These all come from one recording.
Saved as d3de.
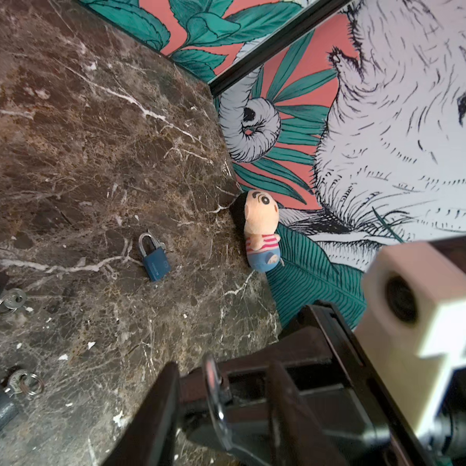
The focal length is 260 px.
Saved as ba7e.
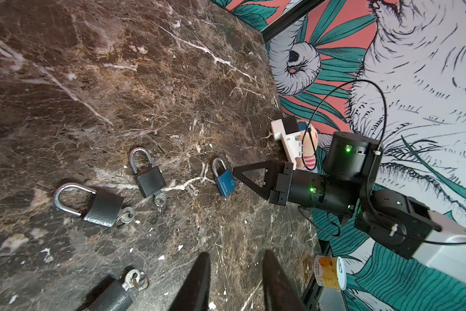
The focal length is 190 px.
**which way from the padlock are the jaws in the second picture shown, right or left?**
right

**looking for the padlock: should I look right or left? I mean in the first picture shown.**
left

